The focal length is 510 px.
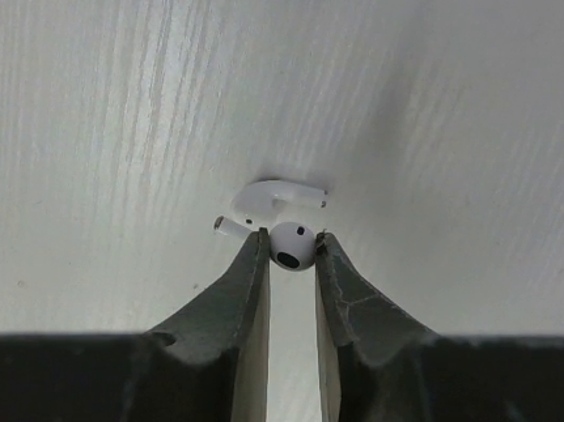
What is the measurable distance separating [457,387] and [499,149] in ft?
0.476

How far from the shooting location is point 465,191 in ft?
0.552

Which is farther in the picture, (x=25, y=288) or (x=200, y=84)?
(x=25, y=288)

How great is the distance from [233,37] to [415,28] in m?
0.056

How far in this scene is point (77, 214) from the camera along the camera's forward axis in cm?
18.9

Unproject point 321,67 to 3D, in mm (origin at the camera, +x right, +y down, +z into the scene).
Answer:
(12, -45, 158)

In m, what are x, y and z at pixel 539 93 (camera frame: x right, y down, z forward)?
(0.080, -0.036, 0.153)

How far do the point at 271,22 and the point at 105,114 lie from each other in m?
0.064

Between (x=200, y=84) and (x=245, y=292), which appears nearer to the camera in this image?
(x=245, y=292)

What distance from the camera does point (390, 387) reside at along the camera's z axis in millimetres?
46

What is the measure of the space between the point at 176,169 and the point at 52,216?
5.2cm

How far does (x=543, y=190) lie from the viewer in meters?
0.165

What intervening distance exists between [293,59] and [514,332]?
0.417ft

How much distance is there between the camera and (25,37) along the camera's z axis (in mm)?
165

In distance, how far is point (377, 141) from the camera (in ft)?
0.542

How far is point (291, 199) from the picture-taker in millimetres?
175

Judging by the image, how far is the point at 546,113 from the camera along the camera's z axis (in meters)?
0.155

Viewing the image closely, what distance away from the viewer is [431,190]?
16.9 centimetres

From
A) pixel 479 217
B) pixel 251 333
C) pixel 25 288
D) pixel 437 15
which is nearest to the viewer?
pixel 251 333

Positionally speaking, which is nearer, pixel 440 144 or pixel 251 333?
pixel 251 333

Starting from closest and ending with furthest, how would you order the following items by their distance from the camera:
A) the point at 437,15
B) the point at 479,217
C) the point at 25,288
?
the point at 437,15
the point at 479,217
the point at 25,288

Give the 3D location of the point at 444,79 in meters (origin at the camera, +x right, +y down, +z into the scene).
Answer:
(0.050, -0.041, 0.155)
